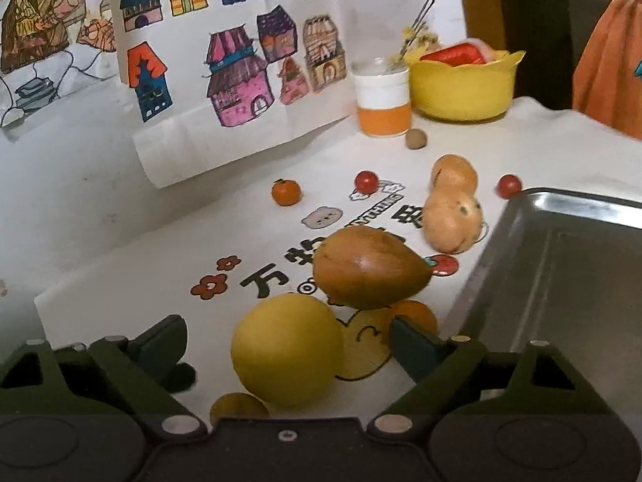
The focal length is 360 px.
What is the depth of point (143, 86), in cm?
33.0
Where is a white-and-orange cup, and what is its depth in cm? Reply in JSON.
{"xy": [381, 83], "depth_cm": 44.2}
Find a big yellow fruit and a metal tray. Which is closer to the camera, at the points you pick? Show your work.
Big yellow fruit: pixel (287, 343), depth ~ 16.0 cm
Metal tray: pixel (573, 269), depth ~ 20.3 cm
Depths: 16.0 < 20.3
Closer to the camera: big yellow fruit
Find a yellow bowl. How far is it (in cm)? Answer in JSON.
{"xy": [465, 91], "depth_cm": 43.2}
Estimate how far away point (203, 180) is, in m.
0.403
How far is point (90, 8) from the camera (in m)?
0.265
